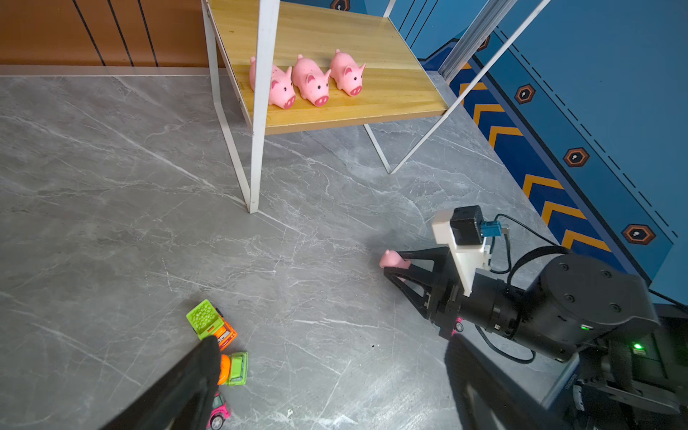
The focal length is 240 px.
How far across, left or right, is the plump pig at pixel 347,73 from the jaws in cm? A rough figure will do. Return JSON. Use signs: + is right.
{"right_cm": 2}
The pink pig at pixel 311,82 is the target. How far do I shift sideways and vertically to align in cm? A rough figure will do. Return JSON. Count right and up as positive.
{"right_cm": -2, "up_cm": 9}
